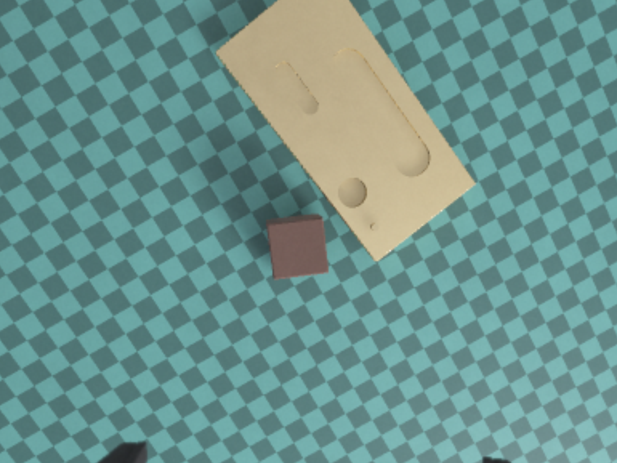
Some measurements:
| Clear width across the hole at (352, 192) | 0.8 inches |
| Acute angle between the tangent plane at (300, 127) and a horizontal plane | 0 degrees |
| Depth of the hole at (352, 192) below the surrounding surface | 0.3 inches |
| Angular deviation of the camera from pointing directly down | 7 degrees |
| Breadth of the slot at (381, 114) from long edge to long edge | 1.0 inches |
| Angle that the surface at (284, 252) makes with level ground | 0 degrees |
